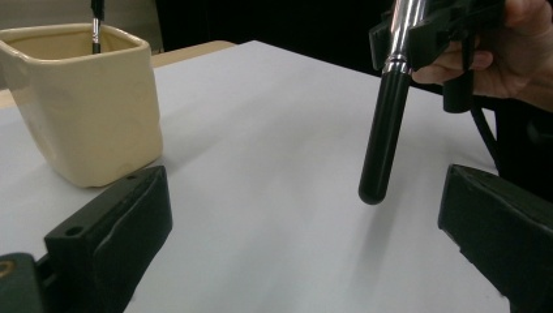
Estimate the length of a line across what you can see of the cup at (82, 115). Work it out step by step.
Real size ≈ 13.3 cm
Endpoints: (73, 24), (90, 186)
Size in pixels = √((90 − 73)² + (186 − 24)²) = 163 px
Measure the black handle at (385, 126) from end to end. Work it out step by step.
Real size ≈ 7.7 cm
Endpoints: (369, 204), (397, 72)
Size in pixels = √((397 − 369)² + (204 − 72)²) = 135 px
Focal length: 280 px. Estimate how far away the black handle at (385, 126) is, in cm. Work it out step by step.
Distance from the camera = focal length × real size / size in pixels = 280 × 7.7 / 135 = 16.0 cm
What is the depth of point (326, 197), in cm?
26.1
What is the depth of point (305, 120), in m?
0.375
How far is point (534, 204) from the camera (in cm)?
6.3
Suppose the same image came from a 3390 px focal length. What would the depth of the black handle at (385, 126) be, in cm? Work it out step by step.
Distance from the camera = focal length × real size / size in pixels = 3390 × 7.7 / 135 = 193.4 cm
